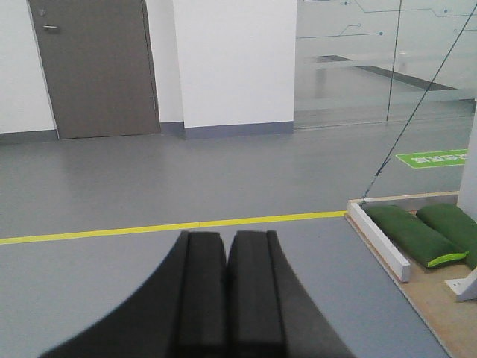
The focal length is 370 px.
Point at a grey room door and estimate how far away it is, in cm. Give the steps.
Location: (93, 67)
Endpoints: (44, 72), (152, 59)
Size in pixels = sqrt((152 - 44)**2 + (72 - 59)**2) = 109 px
Actual size ~ 90.9 cm
Distance from the camera = focal length * actual size / size in pixels = 370 * 90.9 / 109 = 308.6 cm
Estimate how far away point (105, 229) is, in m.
1.877
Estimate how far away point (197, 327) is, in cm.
8.4
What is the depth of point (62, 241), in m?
1.797
